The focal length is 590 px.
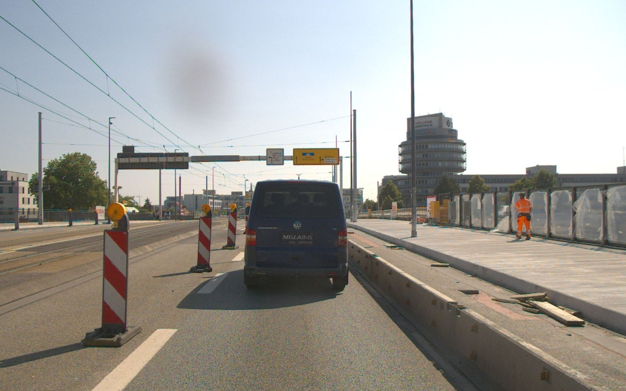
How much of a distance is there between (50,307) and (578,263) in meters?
11.0

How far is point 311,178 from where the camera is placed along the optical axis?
10253 mm

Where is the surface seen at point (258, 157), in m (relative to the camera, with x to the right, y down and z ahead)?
(-6.90, -4.58, 74.43)

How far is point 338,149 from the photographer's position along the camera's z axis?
74.2 metres

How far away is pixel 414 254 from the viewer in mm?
19782

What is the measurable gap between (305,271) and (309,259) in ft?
0.78

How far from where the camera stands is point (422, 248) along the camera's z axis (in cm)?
2025

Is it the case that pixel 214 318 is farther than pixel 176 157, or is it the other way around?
pixel 176 157

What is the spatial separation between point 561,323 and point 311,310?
11.5 ft

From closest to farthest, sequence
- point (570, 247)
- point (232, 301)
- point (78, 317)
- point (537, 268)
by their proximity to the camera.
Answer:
point (78, 317) < point (232, 301) < point (537, 268) < point (570, 247)

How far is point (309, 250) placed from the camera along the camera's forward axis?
9.81 metres

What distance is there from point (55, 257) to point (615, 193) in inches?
633

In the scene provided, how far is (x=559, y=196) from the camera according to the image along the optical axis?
21537 mm

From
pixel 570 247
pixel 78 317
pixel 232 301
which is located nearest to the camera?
pixel 78 317

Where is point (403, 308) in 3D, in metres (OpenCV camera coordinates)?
(1.34, 1.60, 8.70)

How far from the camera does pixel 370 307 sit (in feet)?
29.8

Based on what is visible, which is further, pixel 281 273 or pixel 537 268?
pixel 537 268

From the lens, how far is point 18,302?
877 centimetres

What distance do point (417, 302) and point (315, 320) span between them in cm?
142

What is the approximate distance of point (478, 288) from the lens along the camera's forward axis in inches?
441

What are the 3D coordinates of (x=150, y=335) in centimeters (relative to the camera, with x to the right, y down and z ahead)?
(-189, 155, 680)

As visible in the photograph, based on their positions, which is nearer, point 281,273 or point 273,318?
point 273,318

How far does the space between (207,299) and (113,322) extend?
283cm
